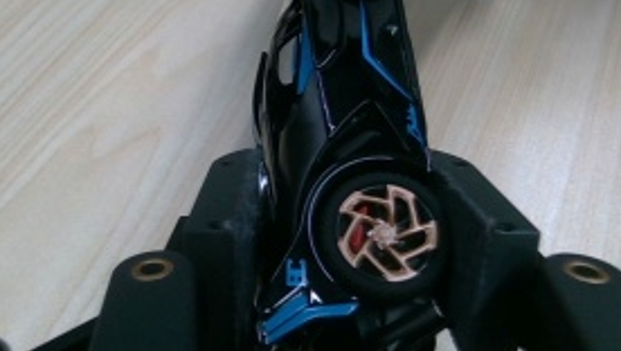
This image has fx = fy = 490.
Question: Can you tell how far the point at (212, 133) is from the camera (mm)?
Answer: 166 mm

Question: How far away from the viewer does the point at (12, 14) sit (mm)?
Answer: 192 mm

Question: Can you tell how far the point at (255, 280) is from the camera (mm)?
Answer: 83 mm

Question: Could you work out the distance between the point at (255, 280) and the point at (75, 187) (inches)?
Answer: 4.0 in

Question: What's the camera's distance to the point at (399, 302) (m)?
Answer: 0.080 m

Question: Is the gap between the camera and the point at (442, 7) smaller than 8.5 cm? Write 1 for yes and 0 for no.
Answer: 0

